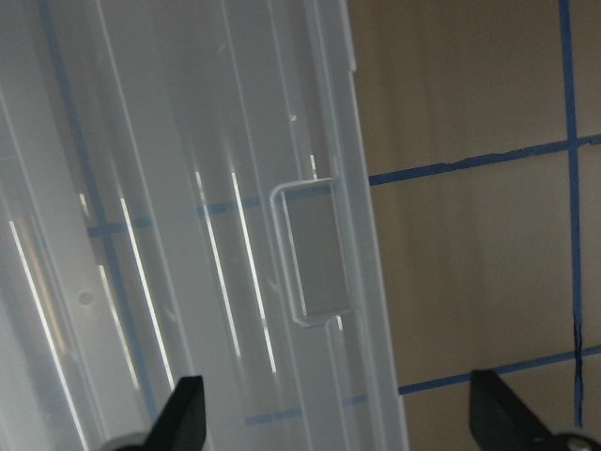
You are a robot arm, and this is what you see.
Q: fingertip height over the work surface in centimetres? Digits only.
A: 27.9
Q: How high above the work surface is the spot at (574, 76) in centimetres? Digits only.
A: 0.0
